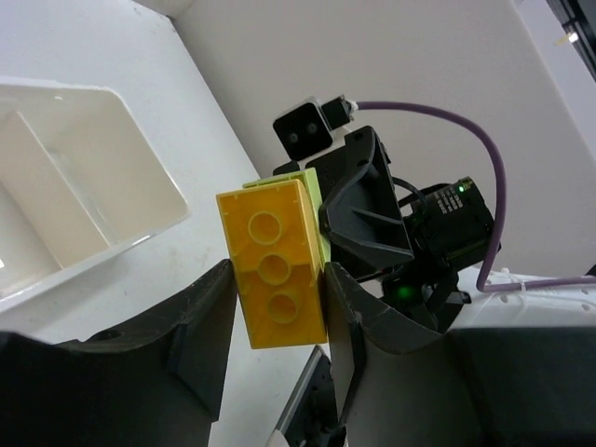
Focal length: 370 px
Depth-wise, which is further back, pixel <16, 248> or pixel <573, 122>?
The more distant is pixel <573, 122>.
Depth of pixel <59, 172> from the viewer?
Pixel <59, 172> sits about 27.8 centimeters away.
How far does pixel <455, 129> lie from the point of view of this shot?
Its depth is about 66.8 centimeters.
what's the real distance pixel <61, 104> to pixel <174, 102>
Estimated: 31.8 centimeters.
Pixel <174, 102> — depth?
Somewhere near 60.3 centimeters.
Can you measure pixel <455, 129> to pixel <150, 225>?
Just about 56.2 centimeters.
